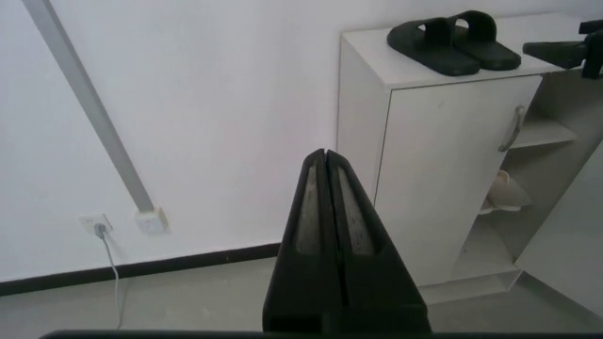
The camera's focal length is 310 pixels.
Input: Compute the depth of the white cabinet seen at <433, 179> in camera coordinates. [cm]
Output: 53.1
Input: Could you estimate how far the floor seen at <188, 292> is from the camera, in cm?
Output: 92.4
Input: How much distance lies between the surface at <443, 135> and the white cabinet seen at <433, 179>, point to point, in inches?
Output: 3.6
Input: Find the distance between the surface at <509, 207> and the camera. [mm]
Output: 715
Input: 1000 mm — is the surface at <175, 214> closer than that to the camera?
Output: yes
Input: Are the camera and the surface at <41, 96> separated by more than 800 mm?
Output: no
